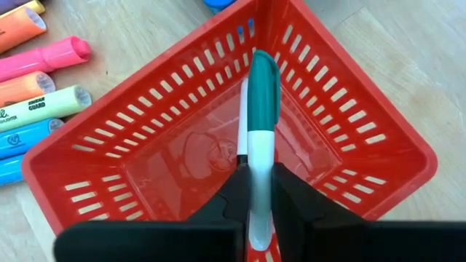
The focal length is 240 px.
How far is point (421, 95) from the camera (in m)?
0.153
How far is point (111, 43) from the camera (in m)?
0.178
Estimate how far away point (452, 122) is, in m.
0.150
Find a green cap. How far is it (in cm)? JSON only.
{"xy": [264, 73], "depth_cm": 9.8}
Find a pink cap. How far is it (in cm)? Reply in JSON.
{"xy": [68, 52], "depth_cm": 16.3}
